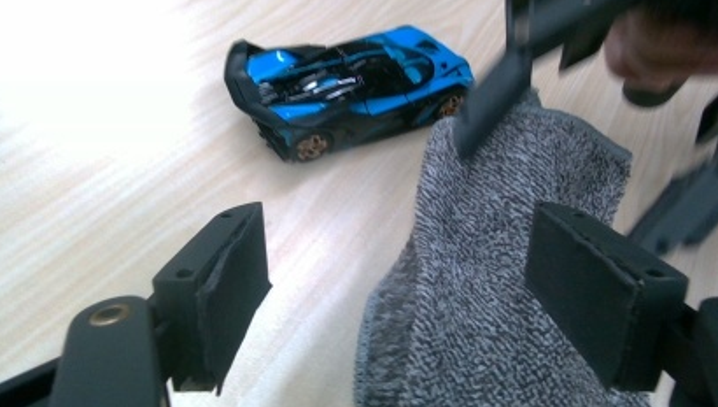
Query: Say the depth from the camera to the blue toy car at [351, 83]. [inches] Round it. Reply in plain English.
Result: The distance from the camera to the blue toy car at [351, 83] is 8 inches.
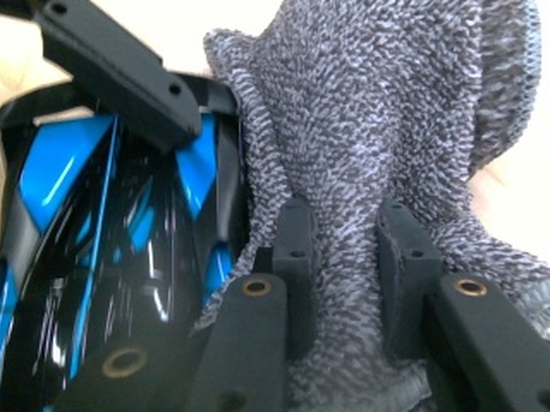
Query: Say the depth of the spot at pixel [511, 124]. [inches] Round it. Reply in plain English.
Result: The distance from the camera to the spot at pixel [511, 124] is 3 inches.
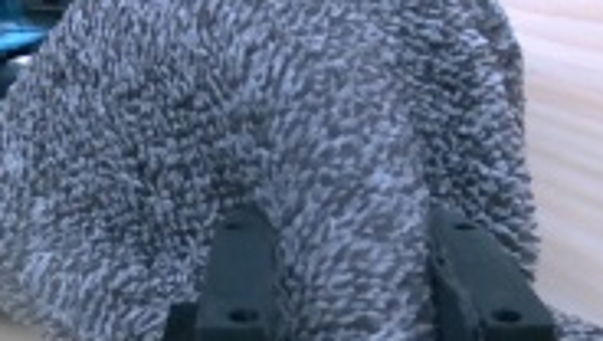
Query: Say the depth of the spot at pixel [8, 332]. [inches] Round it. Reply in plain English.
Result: The distance from the camera to the spot at pixel [8, 332] is 7 inches.
